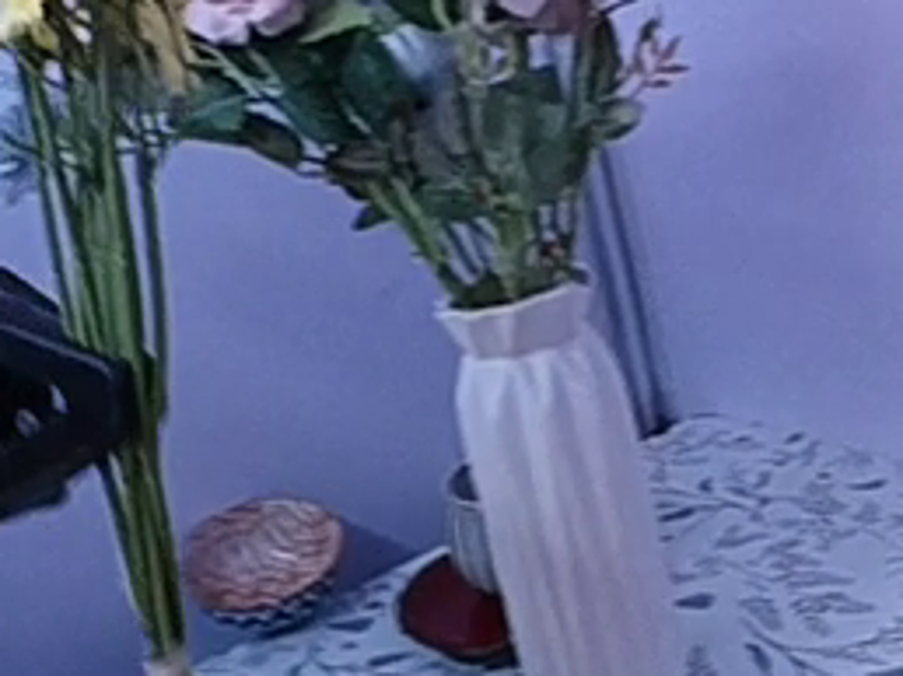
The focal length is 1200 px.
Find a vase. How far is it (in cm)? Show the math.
Pixel: (547, 436)
Opposite edges: (491, 547), (651, 507)
Span in pixels = √((651 - 491)² + (547 - 507)²) = 165 px
Actual span ≈ 7.4 cm
Depth = focal length · actual span / span in pixels = 1200 · 7.4 / 165 = 53.8 cm
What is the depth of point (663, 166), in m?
0.885
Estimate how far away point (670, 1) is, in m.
0.806
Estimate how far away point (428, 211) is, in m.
0.510
